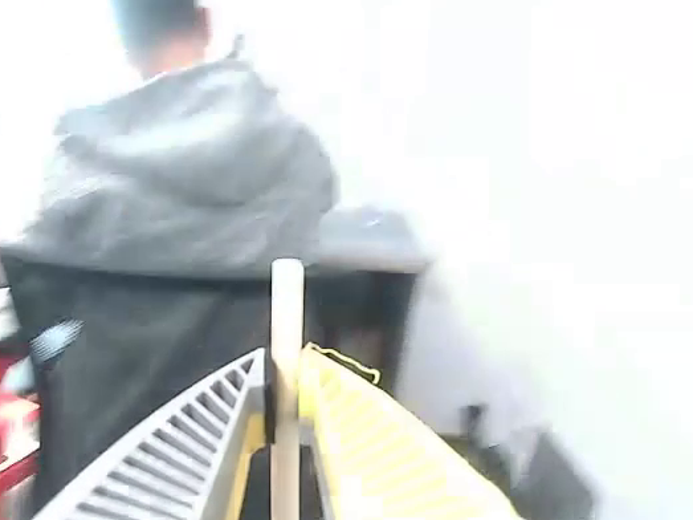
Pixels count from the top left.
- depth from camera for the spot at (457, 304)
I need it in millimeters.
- about 1578 mm
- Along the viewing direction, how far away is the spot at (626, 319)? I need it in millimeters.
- about 1034 mm
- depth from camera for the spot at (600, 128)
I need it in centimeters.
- about 108.4 cm
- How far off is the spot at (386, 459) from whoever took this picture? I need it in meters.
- about 0.096 m
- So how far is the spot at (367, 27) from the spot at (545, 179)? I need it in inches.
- about 25.8 in
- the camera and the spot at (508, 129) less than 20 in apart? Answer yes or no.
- no
